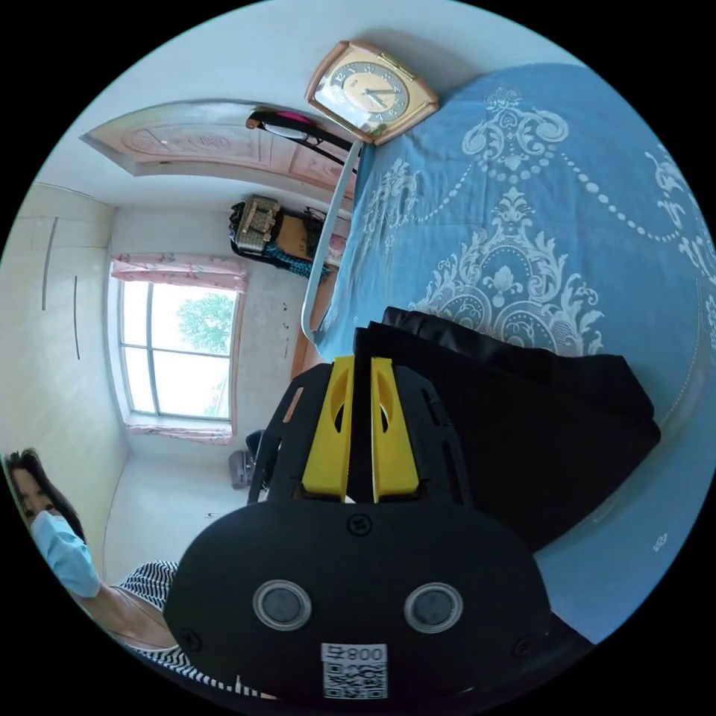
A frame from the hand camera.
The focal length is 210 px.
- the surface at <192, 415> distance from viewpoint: 3173 millimetres
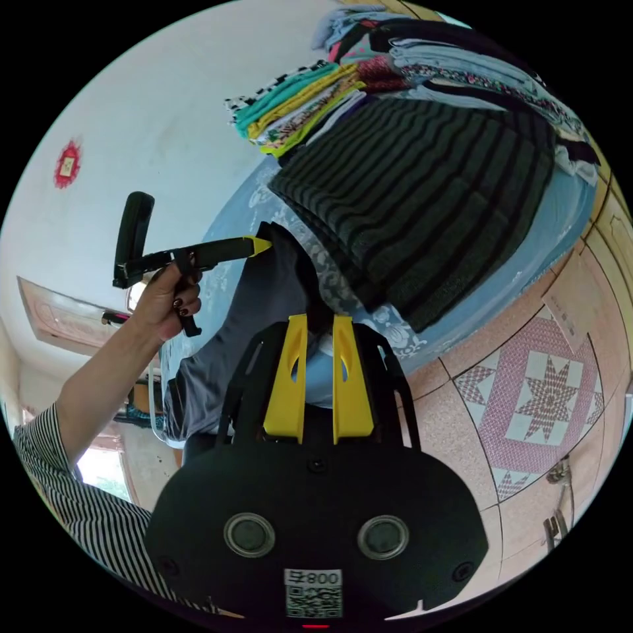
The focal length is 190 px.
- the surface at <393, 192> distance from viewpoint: 237 millimetres
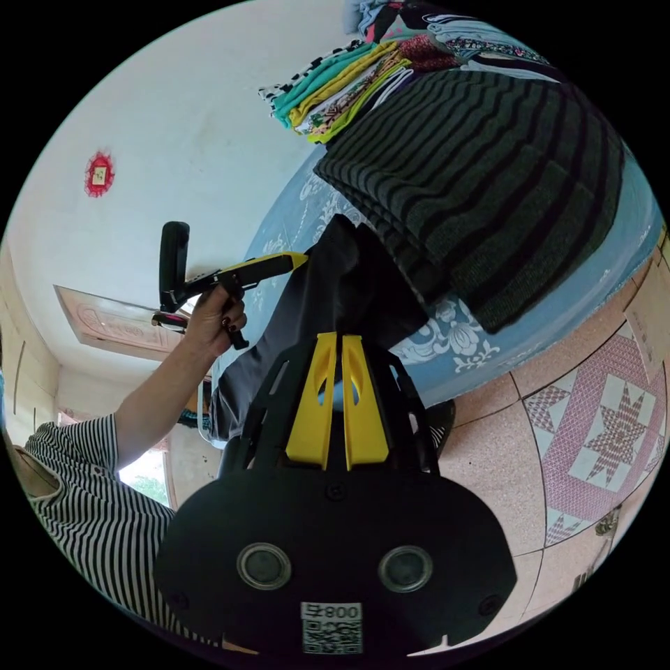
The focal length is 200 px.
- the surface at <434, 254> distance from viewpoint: 156 millimetres
